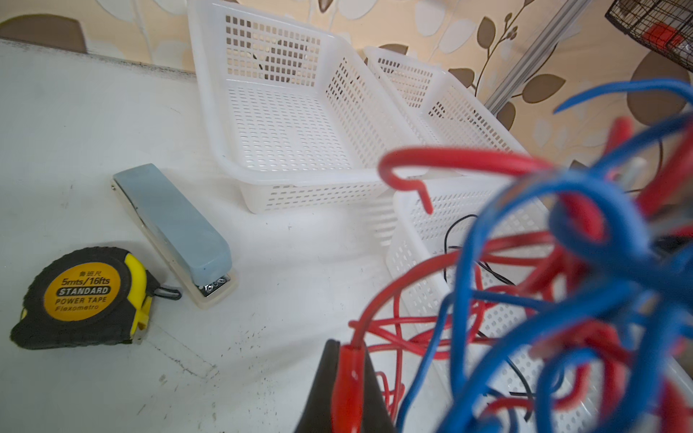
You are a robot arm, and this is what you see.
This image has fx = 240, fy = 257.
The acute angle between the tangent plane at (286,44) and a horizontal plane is 78°.
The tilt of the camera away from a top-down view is 43°.
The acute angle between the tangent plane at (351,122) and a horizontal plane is 77°.
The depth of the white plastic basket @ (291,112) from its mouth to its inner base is 10.1 cm.
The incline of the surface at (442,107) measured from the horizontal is 82°.
